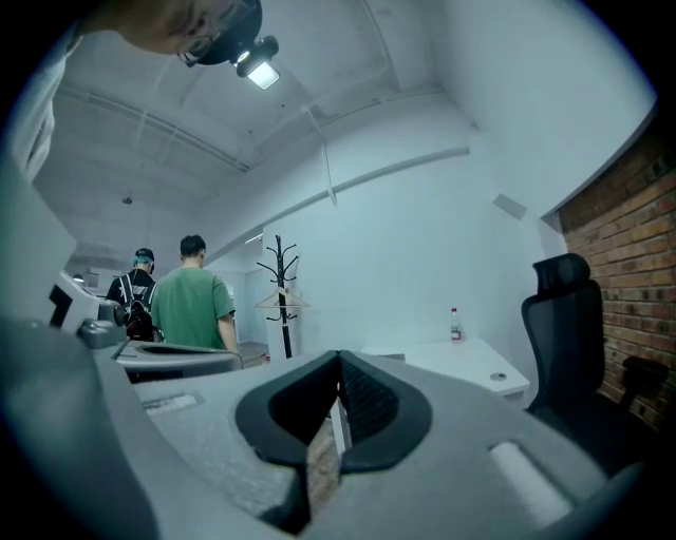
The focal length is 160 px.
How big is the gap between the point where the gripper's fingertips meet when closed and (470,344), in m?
1.127

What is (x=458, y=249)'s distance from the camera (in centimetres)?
96.3

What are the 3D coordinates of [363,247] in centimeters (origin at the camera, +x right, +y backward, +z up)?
(21.2, -130.3, 18.1)

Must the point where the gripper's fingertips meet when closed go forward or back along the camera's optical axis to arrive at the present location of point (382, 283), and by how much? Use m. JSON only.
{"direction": "forward", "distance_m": 1.085}

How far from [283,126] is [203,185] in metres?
2.418

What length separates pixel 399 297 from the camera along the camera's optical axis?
111.9cm

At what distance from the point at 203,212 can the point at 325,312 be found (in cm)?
448.6

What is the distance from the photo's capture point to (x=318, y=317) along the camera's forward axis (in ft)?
4.668

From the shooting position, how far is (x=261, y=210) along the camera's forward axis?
78.66 inches

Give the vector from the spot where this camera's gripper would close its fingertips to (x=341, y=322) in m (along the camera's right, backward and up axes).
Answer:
(0.036, -1.201, -0.396)

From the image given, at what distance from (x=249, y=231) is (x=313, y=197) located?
1152 millimetres

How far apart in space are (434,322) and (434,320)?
0.015 meters

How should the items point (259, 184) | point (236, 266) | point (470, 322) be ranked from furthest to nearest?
1. point (236, 266)
2. point (259, 184)
3. point (470, 322)

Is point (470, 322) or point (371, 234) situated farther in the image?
point (371, 234)

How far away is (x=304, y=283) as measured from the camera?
154.8 centimetres

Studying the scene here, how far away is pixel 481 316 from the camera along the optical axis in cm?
83.4

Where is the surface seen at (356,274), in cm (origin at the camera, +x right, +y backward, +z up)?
(15.0, -130.5, -4.7)

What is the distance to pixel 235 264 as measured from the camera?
486.8 cm

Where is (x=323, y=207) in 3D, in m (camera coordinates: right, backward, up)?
(-0.148, -1.561, 0.632)

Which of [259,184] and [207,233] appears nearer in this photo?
[259,184]

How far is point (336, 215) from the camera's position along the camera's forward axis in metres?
1.472

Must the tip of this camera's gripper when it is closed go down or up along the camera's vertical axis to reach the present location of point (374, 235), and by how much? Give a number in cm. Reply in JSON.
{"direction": "up", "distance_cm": 32.7}

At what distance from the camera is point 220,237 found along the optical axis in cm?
255.5

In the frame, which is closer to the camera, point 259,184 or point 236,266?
point 259,184

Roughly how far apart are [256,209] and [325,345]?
79.05 inches

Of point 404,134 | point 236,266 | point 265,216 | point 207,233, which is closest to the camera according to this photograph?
point 404,134

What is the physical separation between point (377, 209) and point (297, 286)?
41.70 inches
